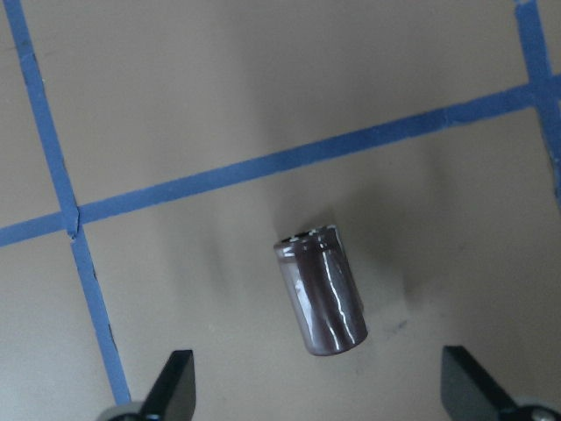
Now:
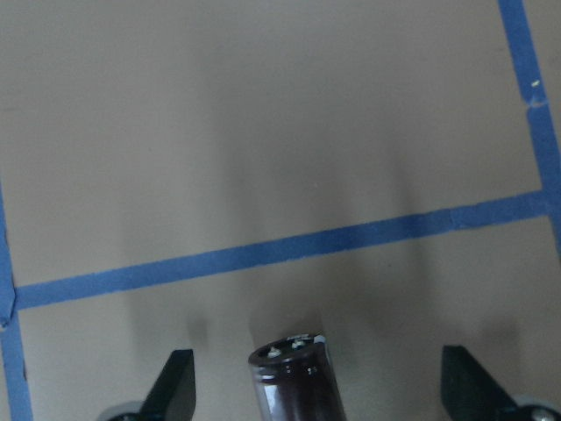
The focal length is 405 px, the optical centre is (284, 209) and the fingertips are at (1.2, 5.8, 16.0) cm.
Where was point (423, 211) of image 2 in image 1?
[420, 113]
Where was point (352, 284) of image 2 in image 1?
[359, 182]
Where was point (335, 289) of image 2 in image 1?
[344, 187]
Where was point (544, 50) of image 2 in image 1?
out of view
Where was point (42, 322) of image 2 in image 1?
[103, 233]
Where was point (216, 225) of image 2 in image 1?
[239, 140]
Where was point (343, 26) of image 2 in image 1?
out of view
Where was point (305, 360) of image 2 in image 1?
[319, 240]
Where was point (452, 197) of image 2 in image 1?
[446, 98]
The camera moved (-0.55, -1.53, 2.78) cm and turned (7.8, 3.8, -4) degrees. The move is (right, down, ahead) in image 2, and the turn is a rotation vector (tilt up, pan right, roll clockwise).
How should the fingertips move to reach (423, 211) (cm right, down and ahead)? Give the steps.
Same point in image 1: (420, 113)
Lens distortion: small
Without the rotation = (420, 113) rotated by (-7.8, -3.8, 4) degrees = (392, 179)
Disparity in y = 179 - 211 = -32 px
Pixels from centre = 179 - 209 = -30 px
Depth = (focal length * move down - pixels from centre * move ahead) / disparity = (405 * (-1.53) - (-30) * 2.78) / (-32) = (-619.65 - (-83.4)) / (-32) = -536.25 / (-32) = 16.8 cm
Right of the camera = (x - centre x) * depth / focal length = (423 - 284) * 16.8 / 405 = 5.8 cm
Down from the camera = (y - centre y) * depth / focal length = (211 - 209) * 16.8 / 405 = 0.1 cm
Offset = (right, down, depth) - fingertips = (5.8, 0.1, 16.8) - (1.2, 5.8, 16.0) = (4.6, -5.7, 0.8) cm
Between the fingers? no
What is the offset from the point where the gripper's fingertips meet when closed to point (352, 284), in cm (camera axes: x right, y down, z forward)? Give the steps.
Same point in image 1: (359, 182)
Lens distortion: small
Without the rotation = (359, 182) rotated by (-7.8, -3.8, 4) degrees = (331, 242)
Disparity in y = 242 - 284 = -42 px
Pixels from centre = 242 - 209 = 33 px
Depth = (focal length * move down - pixels from centre * move ahead) / disparity = (405 * (-1.53) - 33 * 2.78) / (-42) = (-619.65 - 91.74) / (-42) = -711.39 / (-42) = 16.9 cm
Right of the camera = (x - centre x) * depth / focal length = (352 - 284) * 16.9 / 405 = 2.8 cm
Down from the camera = (y - centre y) * depth / focal length = (284 - 209) * 16.9 / 405 = 3.1 cm
Offset = (right, down, depth) - fingertips = (2.8, 3.1, 16.9) - (1.2, 5.8, 16.0) = (1.6, -2.7, 0.9) cm
Between the fingers? no
